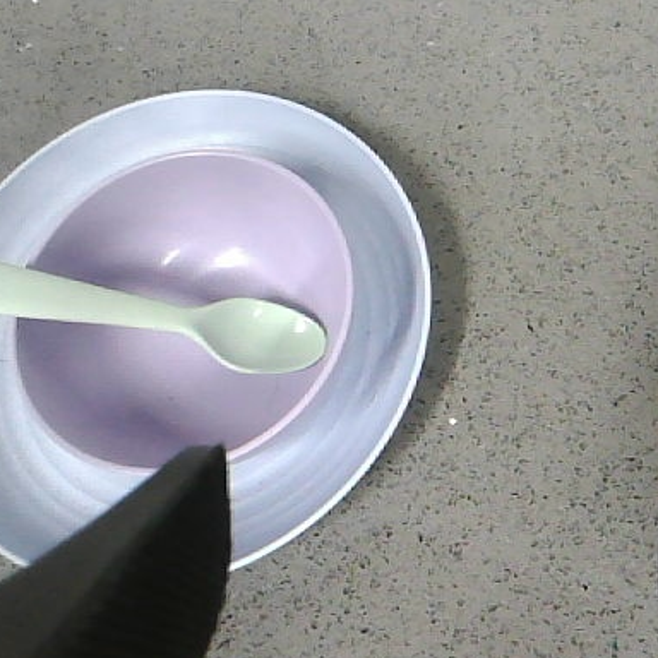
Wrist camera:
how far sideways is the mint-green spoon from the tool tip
Approximately 8.3 cm to the left.
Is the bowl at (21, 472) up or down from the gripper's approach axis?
It's down in the gripper's frame.
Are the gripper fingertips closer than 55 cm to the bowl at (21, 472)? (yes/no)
Yes
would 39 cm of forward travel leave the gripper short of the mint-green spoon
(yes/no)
No
